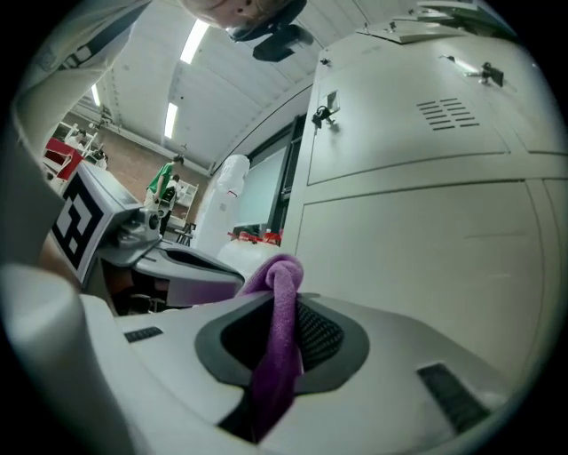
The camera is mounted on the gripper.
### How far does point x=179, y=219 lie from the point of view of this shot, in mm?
3253 millimeters.

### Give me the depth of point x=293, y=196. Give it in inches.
8.2 inches.

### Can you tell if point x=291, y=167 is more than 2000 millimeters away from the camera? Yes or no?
No.

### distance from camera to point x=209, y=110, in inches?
76.8 inches.

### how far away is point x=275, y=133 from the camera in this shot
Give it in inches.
84.4 inches.

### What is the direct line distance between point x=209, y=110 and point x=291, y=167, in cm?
226.8 centimeters.

